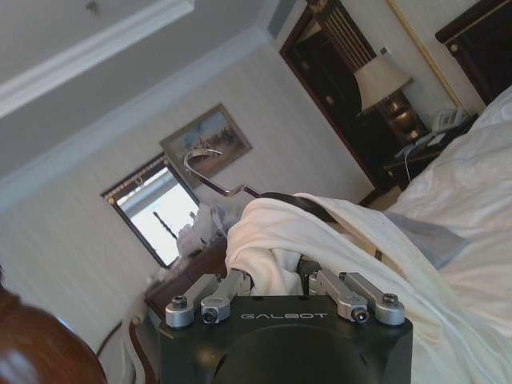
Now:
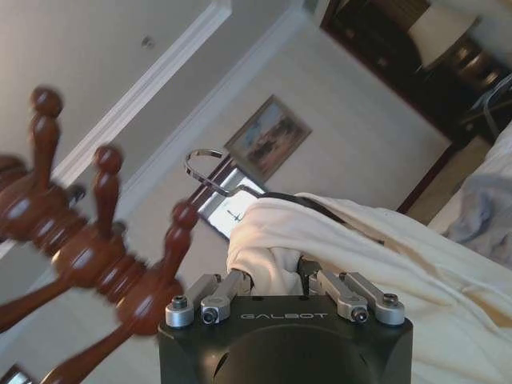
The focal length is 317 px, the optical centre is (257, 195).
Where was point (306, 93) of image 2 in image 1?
[253, 110]
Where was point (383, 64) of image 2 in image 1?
[330, 102]
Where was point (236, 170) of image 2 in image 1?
[166, 170]
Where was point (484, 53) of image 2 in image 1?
[411, 111]
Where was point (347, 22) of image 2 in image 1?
[304, 55]
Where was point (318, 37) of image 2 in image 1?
[275, 61]
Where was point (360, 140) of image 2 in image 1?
[296, 167]
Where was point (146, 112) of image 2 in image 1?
[78, 83]
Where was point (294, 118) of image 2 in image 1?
[237, 131]
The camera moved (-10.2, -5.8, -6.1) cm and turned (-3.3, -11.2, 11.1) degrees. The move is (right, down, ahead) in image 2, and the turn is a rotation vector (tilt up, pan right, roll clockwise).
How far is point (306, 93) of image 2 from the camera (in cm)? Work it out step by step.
Same point in image 1: (253, 110)
Lens distortion: small
Without the rotation = (253, 110) rotated by (3.3, 11.2, -11.1) degrees = (297, 85)
Disparity in x = 297 - 306 = -9 px, too small to triangulate
Depth ≈ 349.5 cm
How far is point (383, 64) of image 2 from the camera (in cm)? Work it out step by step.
Same point in image 1: (330, 102)
Lens distortion: small
Without the rotation = (330, 102) rotated by (3.3, 11.2, -11.1) degrees = (378, 56)
Disparity in y = 56 - 64 = -8 px, too small to triangulate
Depth ≈ 343.5 cm
